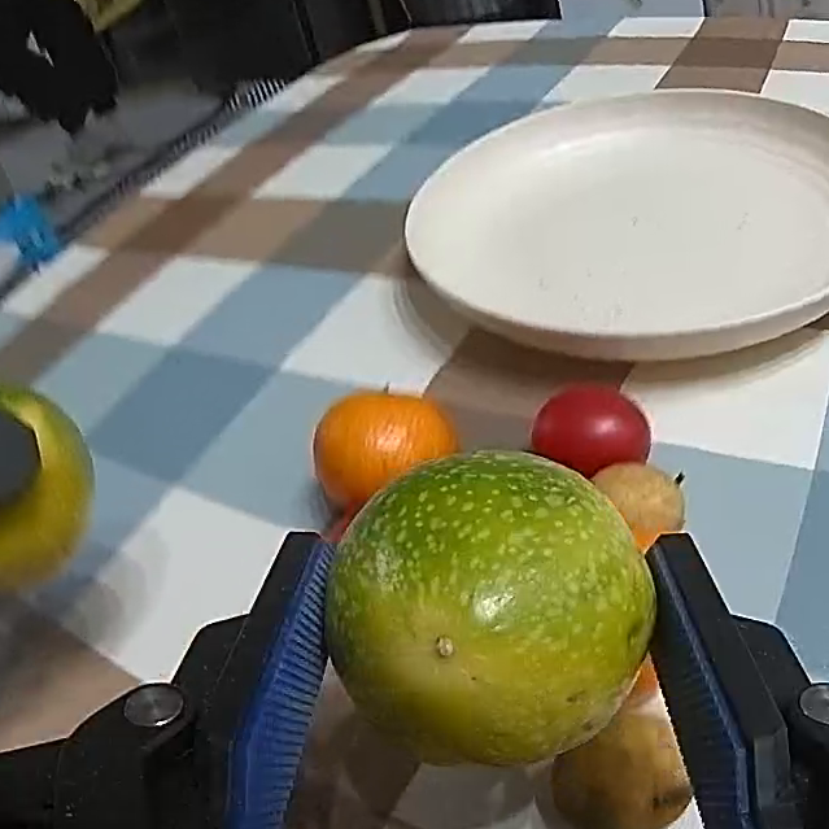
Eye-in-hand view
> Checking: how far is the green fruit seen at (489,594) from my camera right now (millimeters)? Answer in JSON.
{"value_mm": 92}
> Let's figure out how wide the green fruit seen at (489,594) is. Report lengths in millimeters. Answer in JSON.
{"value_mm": 43}
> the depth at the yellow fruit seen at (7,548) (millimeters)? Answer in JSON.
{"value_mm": 147}
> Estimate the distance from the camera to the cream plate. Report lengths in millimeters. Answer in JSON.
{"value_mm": 321}
